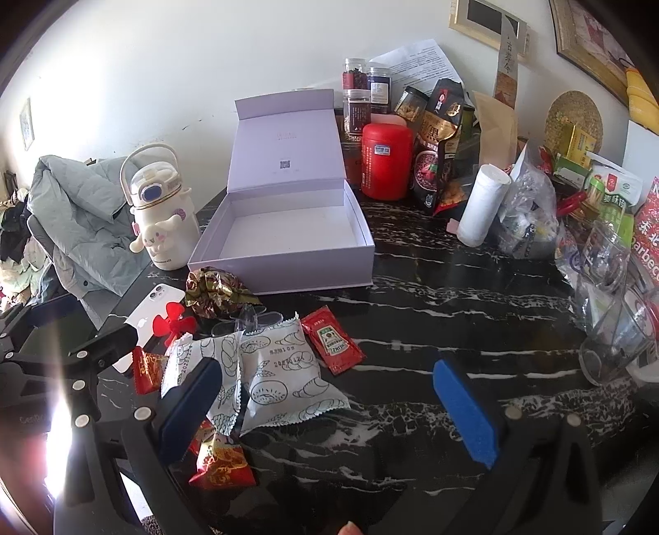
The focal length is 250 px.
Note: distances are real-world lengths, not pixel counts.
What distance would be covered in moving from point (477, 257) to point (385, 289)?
7.14 inches

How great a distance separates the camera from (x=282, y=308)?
0.294 metres

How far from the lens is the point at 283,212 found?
1.525 ft

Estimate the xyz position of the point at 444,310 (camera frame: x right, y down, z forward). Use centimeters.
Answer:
(14.1, 3.0, 28.0)

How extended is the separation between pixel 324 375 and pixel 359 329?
0.065 m

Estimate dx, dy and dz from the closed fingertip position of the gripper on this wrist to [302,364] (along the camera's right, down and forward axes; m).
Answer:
(-0.021, 0.028, 0.067)

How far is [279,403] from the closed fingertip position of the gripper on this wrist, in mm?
81

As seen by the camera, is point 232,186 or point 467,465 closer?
point 467,465

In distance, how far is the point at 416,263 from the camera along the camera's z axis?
0.346 meters

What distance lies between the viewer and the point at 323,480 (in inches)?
6.21

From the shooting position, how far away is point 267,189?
43.5 centimetres

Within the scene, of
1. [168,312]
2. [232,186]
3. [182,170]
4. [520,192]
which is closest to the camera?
[168,312]

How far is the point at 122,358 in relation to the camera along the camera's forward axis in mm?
227

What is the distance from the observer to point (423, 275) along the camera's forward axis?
12.87 inches

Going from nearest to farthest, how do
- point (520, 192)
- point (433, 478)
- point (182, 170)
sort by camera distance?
point (433, 478)
point (520, 192)
point (182, 170)

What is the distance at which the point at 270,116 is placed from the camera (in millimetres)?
483

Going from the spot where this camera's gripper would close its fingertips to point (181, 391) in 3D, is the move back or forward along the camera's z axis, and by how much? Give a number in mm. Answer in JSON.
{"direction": "back", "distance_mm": 53}

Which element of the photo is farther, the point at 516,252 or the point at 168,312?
the point at 516,252

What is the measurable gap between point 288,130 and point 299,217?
8.45 inches

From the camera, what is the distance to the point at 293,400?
18.0 cm

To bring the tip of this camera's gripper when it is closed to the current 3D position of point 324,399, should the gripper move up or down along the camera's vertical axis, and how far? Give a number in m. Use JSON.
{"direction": "down", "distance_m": 0.054}

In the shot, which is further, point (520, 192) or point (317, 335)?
point (520, 192)

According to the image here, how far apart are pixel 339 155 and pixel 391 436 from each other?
0.465 meters

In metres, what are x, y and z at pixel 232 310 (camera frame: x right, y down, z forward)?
(-0.108, 0.029, 0.273)

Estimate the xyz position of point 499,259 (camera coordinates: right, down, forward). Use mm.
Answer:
(285, -43, 348)

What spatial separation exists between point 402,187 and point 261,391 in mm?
454

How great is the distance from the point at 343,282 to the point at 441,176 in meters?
0.293
